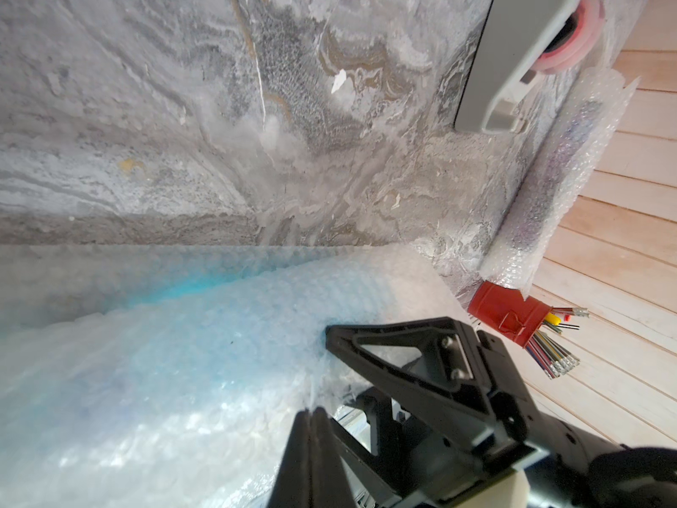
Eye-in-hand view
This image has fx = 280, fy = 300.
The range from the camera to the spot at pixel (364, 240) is 24.5 centimeters.
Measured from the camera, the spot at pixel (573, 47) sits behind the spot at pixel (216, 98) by 9.7 centimeters.
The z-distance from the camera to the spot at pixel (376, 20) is 16.1 centimeters.
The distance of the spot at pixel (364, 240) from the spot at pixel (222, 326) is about 14.1 centimeters.
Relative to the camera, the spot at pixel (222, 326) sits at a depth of 13.7 centimeters.
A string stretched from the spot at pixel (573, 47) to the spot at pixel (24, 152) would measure 31.3 centimeters.
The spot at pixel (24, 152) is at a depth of 8.5 centimeters.
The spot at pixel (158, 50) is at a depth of 9.9 centimeters.
